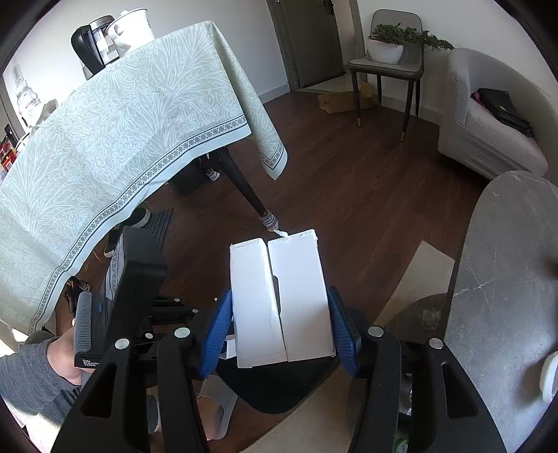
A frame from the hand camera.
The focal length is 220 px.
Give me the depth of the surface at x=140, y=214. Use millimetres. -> 1045 millimetres
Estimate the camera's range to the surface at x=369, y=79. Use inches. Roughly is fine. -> 48 inches
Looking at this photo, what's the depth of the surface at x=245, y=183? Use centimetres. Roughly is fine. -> 65 centimetres
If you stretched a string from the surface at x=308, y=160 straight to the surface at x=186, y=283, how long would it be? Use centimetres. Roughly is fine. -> 81 centimetres
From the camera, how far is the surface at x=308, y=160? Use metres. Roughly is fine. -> 1.05 metres
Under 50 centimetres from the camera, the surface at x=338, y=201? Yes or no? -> no
